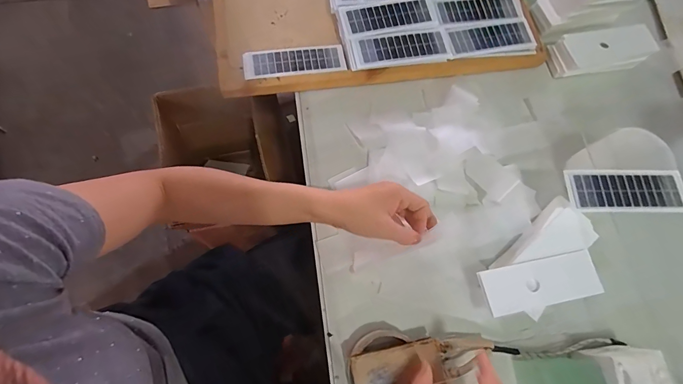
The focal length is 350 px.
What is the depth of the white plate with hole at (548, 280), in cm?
41.9
